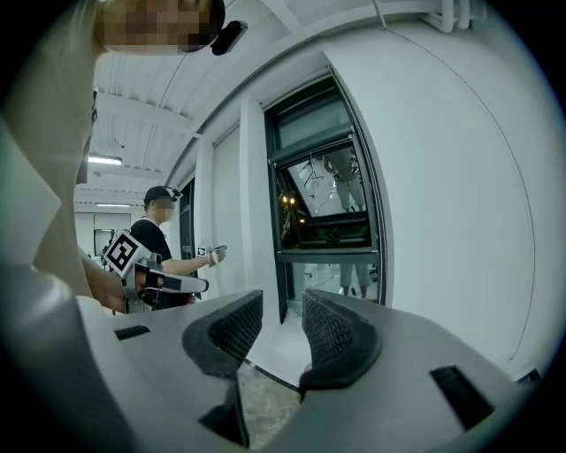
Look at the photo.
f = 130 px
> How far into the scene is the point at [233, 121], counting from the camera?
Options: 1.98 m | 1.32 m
1.32 m
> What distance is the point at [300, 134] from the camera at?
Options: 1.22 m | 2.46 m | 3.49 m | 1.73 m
1.22 m
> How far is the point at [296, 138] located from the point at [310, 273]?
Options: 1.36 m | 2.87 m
1.36 m
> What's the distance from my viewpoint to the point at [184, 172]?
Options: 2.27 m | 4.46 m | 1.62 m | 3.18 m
2.27 m
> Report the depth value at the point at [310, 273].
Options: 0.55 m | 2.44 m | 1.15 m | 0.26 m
1.15 m
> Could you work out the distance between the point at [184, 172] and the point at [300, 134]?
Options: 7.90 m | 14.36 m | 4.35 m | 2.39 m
2.39 m
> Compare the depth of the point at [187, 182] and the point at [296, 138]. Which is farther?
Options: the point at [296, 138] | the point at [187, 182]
the point at [187, 182]
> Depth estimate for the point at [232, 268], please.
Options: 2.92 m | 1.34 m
1.34 m
